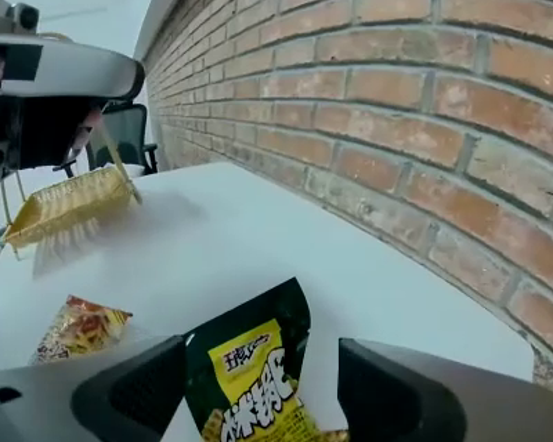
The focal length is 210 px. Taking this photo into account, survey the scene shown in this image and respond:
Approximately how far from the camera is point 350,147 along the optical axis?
0.321m

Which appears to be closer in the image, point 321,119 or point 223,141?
point 321,119

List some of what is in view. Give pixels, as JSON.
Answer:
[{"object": "yellow-and-black snack packet", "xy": [260, 420]}]

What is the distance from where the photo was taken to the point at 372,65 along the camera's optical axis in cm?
25.1

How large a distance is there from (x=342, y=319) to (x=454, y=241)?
0.183 m

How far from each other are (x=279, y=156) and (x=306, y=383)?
424 millimetres

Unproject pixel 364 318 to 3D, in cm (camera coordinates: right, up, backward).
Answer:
(9.0, -9.6, -19.0)

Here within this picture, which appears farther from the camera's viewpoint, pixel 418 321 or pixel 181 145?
pixel 181 145

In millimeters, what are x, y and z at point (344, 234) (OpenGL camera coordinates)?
(109, -20, -325)

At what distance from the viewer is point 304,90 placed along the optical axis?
14.08 inches

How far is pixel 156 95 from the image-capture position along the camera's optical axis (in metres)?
1.395

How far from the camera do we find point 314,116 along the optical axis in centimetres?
35.9

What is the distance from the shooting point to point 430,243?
0.253 metres

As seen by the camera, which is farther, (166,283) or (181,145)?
(181,145)

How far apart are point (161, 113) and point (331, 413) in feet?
6.023

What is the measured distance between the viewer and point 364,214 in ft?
1.089

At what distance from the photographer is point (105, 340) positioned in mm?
122

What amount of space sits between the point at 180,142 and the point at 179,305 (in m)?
1.164
